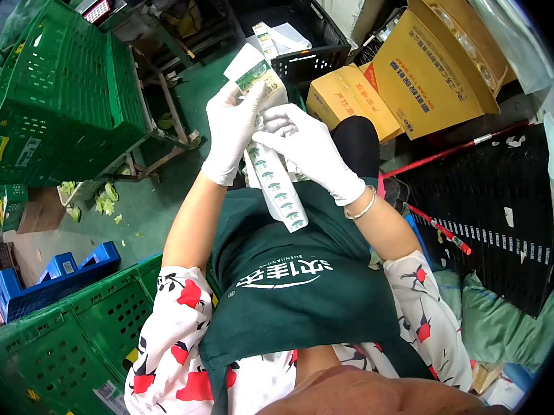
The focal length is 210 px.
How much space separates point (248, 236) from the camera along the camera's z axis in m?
0.539

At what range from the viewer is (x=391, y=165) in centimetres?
106.1

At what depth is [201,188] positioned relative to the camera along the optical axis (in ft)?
0.949

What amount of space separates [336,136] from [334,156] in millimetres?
305

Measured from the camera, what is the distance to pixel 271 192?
1.113ft

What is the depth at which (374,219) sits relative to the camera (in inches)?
11.59

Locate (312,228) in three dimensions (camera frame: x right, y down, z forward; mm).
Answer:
(78, 45, 465)

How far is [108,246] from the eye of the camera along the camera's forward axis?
3.884 ft

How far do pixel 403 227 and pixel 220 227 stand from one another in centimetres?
44.2

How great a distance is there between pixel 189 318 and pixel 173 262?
0.125 metres

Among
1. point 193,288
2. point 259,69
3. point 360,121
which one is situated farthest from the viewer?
point 360,121

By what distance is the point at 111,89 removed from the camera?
477 millimetres

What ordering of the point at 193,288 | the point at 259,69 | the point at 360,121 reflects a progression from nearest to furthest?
1. the point at 259,69
2. the point at 193,288
3. the point at 360,121

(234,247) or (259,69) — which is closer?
(259,69)

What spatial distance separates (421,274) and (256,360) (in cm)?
27.1

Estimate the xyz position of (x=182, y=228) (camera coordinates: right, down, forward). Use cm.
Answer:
(-14.3, 3.2, 30.1)

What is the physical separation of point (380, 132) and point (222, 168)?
69.2cm

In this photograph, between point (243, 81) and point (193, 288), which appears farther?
point (193, 288)

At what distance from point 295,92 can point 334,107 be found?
316 mm

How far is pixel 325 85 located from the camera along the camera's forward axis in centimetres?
71.2

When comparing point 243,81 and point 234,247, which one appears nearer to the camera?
point 243,81

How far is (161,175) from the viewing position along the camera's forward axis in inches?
46.29

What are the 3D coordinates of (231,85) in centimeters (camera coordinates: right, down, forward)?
(-5.7, -16.0, 24.0)
